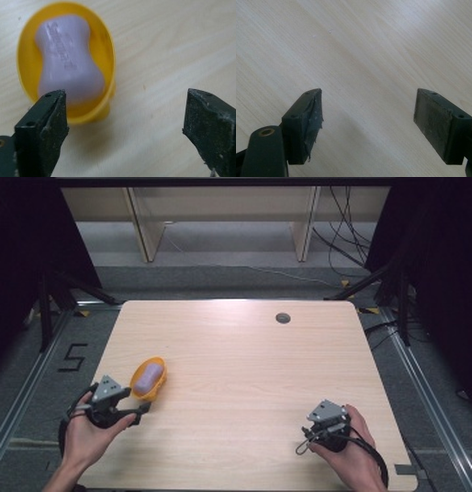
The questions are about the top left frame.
does the point at 147,59 exceed 40 centimeters in distance from the camera
Yes or no?
No

What's the depth to the point at 136,8? Reply in plain English.
The point at 136,8 sits about 27.5 centimeters away.

Estimate depth: the point at 168,25. Reply in plain English.
I'd estimate 25.6 centimeters.

How far away does the point at 149,120 sit from the point where this was shot? Reply in plain English.
It's roughly 18.7 centimeters from the lens.

Camera-to-point at 38,70 range? Reply in plain English.
Roughly 16.4 centimeters from the viewpoint.

